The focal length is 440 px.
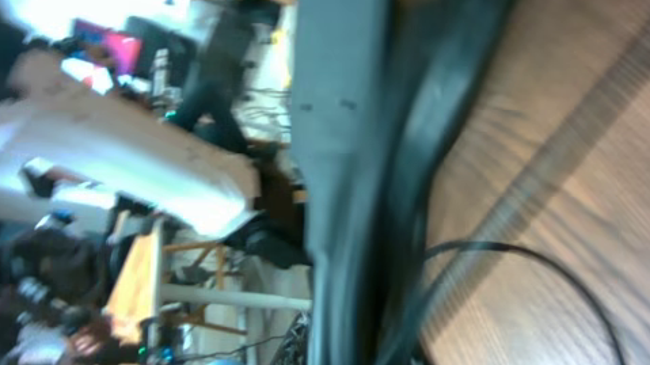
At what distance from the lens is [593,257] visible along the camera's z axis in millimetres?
281

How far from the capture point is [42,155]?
30.5 cm

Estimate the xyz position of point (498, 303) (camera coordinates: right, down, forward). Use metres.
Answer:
(0.137, 0.095, 0.339)

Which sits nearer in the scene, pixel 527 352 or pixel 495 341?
pixel 527 352

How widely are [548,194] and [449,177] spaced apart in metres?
0.108

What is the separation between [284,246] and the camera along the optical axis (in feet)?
1.341

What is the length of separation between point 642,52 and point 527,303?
192 millimetres

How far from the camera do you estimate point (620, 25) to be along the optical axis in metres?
0.297

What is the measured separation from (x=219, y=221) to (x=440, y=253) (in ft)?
0.660

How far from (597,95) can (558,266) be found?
0.126 metres

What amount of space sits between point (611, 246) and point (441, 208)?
6.42 inches

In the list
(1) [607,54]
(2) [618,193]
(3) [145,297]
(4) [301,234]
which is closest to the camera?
(2) [618,193]

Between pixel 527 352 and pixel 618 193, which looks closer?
pixel 618 193

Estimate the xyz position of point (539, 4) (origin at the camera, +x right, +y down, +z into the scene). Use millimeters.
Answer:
(185, -154, 366)

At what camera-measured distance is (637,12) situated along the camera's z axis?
11.36 inches

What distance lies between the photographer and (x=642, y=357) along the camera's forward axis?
0.245 meters

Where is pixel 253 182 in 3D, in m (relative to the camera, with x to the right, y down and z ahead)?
(-0.062, 0.000, 0.392)

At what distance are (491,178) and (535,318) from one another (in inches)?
4.70

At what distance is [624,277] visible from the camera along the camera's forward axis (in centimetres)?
26.2

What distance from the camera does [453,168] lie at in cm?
41.5

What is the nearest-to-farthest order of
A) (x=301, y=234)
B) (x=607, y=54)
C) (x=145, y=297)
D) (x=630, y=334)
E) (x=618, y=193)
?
(x=630, y=334) < (x=618, y=193) < (x=607, y=54) < (x=301, y=234) < (x=145, y=297)

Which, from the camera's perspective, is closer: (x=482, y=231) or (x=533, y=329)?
(x=533, y=329)

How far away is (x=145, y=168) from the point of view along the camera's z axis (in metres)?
0.337
